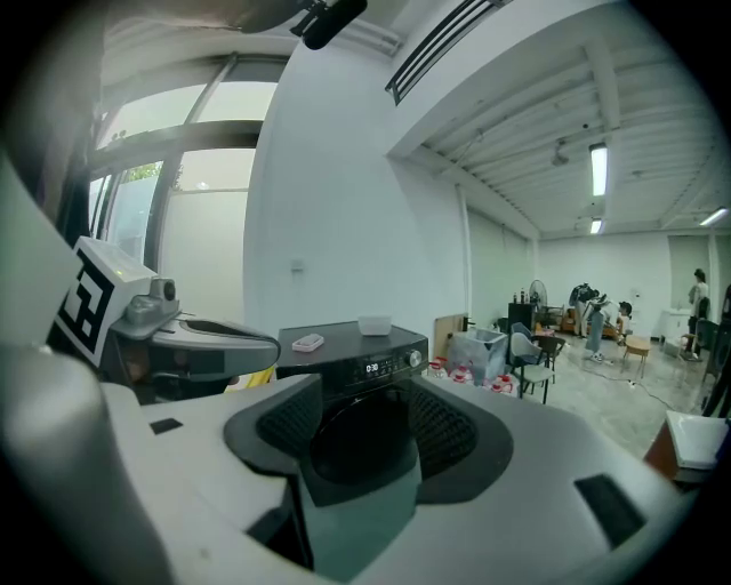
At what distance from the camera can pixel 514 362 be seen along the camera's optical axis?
133.6 cm

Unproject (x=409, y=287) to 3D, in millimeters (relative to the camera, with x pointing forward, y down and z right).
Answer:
(1503, -29, 388)

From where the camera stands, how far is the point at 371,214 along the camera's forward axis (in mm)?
1331

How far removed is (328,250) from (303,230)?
0.231m

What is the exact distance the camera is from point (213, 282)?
1.083 metres

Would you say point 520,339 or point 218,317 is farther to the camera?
point 520,339

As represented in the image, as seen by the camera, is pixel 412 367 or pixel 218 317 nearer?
pixel 412 367

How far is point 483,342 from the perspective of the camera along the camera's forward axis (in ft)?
4.408

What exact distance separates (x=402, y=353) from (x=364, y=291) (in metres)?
0.774

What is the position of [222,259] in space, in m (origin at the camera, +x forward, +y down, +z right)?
(1.100, -0.241, -1.129)

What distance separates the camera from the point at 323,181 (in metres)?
1.159

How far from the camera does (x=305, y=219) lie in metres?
1.129

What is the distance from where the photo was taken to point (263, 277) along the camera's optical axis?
1.035m

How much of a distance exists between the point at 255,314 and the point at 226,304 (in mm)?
391

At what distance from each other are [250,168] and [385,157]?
4.005 feet

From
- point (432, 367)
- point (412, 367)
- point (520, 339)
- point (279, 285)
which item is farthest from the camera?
point (520, 339)

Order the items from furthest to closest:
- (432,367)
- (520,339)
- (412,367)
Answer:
1. (520,339)
2. (432,367)
3. (412,367)

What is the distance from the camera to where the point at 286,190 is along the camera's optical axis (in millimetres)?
1056

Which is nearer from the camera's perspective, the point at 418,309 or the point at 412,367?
the point at 412,367

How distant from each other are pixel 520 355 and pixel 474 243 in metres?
1.549

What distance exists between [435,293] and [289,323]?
1351 mm

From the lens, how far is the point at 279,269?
1077mm

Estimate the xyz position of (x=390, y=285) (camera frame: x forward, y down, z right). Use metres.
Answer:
(1.421, -0.046, 0.200)
